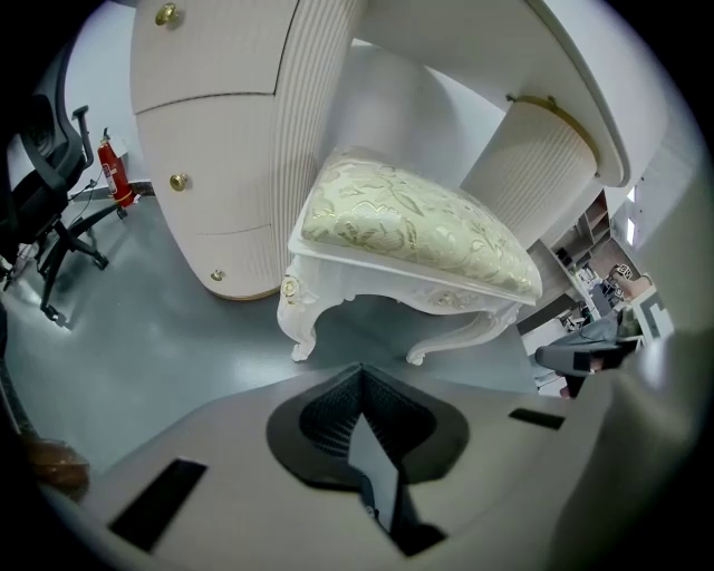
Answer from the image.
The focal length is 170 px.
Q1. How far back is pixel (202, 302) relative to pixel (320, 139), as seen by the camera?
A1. 0.055 m

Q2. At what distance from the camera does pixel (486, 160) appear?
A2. 0.346 m

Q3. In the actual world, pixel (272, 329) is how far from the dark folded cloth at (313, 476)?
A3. I don't see a dark folded cloth.

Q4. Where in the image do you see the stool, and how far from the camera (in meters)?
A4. (413, 229), 0.144 m

